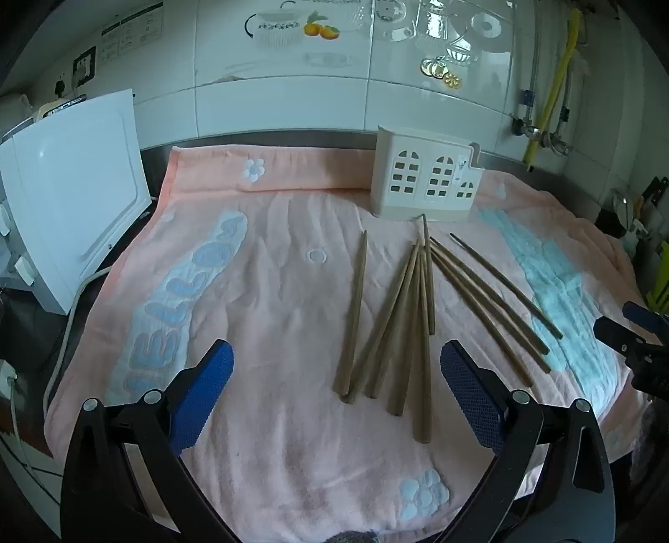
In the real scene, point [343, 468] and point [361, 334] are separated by 0.12 meters, point to point.
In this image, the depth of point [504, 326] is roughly 0.24 meters.
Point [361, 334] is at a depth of 0.24 meters.
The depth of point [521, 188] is 0.51 meters.
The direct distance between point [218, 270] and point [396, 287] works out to 0.21 meters.
